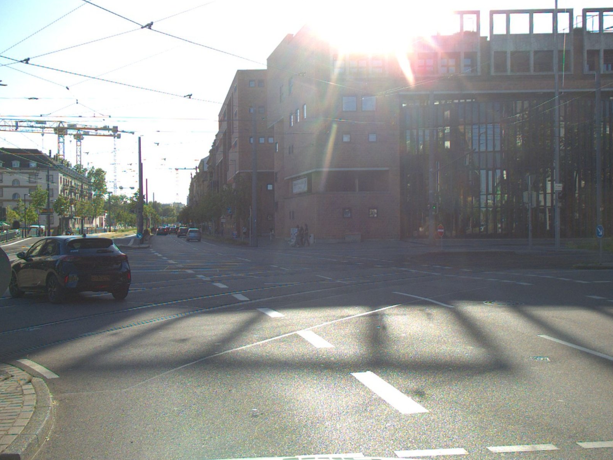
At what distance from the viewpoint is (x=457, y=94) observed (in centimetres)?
5787

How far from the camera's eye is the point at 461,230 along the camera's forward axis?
55298 millimetres

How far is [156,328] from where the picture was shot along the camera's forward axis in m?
10.1

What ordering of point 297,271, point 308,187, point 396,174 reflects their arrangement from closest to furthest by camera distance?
point 297,271
point 396,174
point 308,187

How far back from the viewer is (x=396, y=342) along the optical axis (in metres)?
8.31

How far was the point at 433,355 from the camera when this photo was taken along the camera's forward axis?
24.5 feet

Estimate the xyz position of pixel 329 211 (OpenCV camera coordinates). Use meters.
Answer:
(2.14, -1.61, 57.33)

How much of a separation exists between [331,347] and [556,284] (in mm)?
9794

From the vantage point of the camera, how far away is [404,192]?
57.6 m

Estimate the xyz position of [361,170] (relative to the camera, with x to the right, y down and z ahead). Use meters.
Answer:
(5.19, -5.36, 58.53)

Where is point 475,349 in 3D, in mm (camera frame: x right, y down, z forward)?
(2109, 1429, 7798)

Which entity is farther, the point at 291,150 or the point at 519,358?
the point at 291,150

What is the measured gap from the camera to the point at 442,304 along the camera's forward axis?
12.0 m

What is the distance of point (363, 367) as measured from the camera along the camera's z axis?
6926 millimetres

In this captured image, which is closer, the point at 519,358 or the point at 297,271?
the point at 519,358

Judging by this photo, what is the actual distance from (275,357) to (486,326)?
3.69 metres

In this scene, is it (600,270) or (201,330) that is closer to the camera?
(201,330)

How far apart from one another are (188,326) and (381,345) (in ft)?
11.5

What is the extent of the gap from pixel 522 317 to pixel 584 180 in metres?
48.5

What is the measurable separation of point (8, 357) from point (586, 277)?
47.7ft

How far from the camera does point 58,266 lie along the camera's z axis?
13206 millimetres

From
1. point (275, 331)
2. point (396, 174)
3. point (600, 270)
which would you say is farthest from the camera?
point (396, 174)

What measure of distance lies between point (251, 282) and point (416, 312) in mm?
7748
